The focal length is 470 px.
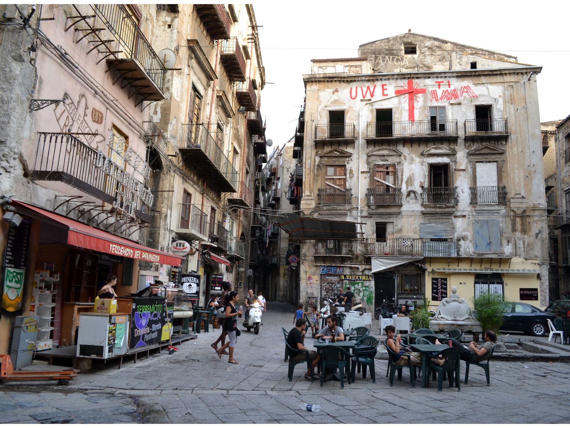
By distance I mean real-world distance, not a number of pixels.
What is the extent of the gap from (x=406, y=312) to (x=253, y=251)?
26042 mm

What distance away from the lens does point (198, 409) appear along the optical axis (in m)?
6.34

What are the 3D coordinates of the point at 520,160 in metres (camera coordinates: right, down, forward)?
(13.47, -3.04, 26.50)

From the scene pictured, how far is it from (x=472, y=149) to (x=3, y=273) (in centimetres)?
2527

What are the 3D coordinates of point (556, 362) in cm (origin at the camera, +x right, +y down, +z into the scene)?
(655, 357, 1113)

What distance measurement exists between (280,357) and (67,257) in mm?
5436

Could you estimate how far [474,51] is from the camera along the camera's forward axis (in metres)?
29.3

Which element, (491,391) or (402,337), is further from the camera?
(402,337)

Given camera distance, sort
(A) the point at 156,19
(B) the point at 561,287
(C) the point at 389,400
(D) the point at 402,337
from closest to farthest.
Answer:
(C) the point at 389,400 → (D) the point at 402,337 → (A) the point at 156,19 → (B) the point at 561,287

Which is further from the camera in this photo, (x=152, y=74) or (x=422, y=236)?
(x=422, y=236)

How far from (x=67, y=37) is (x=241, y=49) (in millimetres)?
16263

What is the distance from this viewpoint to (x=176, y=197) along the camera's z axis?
682 inches

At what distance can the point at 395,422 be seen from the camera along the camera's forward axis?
591cm

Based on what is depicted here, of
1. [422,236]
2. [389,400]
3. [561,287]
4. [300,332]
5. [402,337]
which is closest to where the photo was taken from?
[389,400]

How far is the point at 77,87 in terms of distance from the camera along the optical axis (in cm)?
1027

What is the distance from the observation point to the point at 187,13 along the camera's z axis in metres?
17.6

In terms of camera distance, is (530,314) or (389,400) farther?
(530,314)

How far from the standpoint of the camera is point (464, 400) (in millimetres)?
7181

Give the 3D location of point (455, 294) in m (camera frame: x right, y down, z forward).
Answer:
(5.13, 2.41, 13.94)

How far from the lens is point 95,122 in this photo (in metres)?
11.2

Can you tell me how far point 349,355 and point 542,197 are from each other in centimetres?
2209

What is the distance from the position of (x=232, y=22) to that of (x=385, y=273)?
15.9 m

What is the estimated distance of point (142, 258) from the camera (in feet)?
32.9
